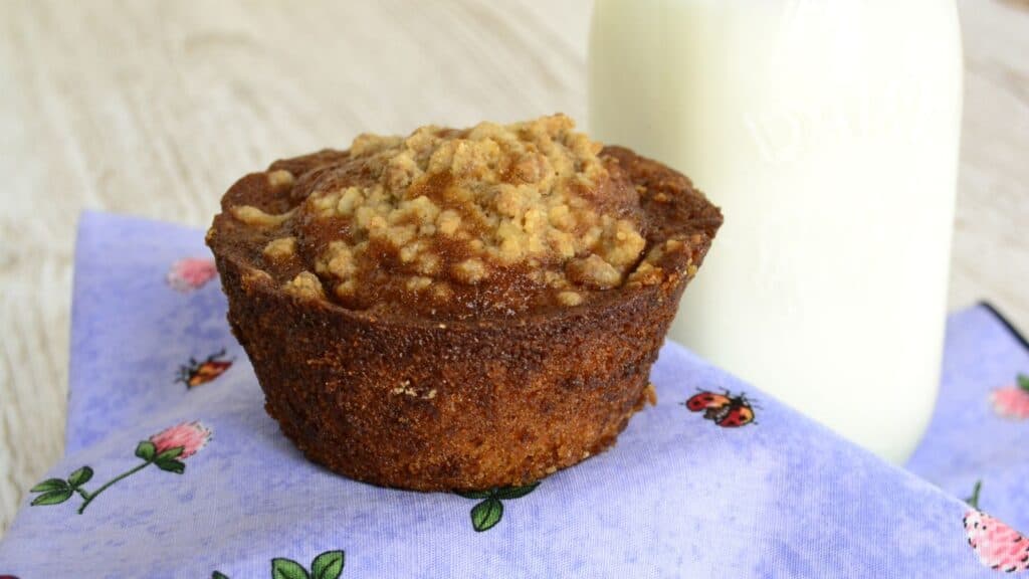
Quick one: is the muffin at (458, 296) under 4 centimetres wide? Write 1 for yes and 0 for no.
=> 0
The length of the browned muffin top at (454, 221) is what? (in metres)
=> around 0.079 metres
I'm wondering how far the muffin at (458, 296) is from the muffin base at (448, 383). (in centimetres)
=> around 1.3 centimetres
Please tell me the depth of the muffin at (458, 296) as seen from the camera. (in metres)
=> around 0.271 metres
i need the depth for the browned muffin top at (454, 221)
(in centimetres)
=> around 27.8 centimetres
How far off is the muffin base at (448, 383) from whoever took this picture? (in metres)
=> around 0.272 metres
